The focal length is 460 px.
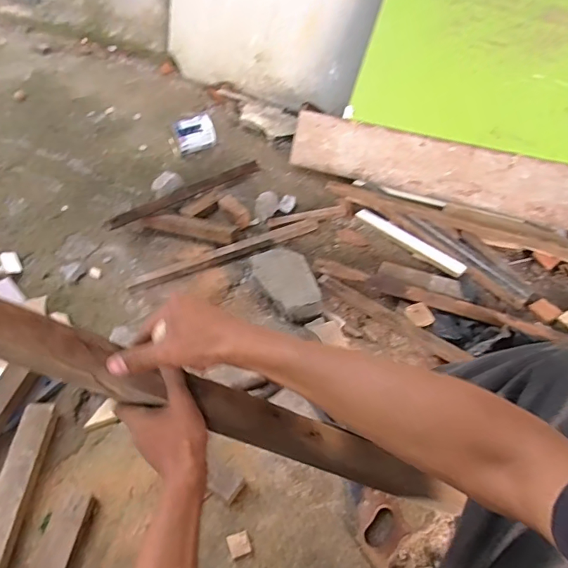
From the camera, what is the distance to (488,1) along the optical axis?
3.944 ft

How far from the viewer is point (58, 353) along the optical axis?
1.431ft

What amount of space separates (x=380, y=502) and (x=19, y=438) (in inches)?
28.07

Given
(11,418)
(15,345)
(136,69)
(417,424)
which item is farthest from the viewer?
(136,69)

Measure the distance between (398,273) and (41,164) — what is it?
49.59 inches

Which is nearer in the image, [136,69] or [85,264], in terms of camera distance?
[85,264]

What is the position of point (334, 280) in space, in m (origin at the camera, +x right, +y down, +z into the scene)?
(0.134, -0.010, 1.197)

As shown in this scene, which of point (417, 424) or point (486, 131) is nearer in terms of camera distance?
point (417, 424)

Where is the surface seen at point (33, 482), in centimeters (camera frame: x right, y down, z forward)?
(-48.2, 38.2, 88.3)

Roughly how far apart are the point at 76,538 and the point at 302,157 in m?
1.189

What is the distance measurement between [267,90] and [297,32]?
0.816 feet

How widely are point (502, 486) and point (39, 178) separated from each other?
1.636m

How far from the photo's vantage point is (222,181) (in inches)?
57.77

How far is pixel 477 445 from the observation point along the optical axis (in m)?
0.312

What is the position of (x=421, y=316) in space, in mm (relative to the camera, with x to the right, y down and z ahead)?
(335, 79, 1105)

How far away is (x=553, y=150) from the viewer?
1.316 meters

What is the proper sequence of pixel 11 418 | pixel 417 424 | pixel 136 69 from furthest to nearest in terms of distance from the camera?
pixel 136 69 → pixel 11 418 → pixel 417 424

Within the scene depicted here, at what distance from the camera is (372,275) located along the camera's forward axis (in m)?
1.201

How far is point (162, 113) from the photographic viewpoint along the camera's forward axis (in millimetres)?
1773

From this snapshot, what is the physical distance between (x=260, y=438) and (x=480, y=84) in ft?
4.134

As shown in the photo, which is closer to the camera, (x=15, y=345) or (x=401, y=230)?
(x=15, y=345)

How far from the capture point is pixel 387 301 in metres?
1.170

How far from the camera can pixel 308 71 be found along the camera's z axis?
1709 millimetres
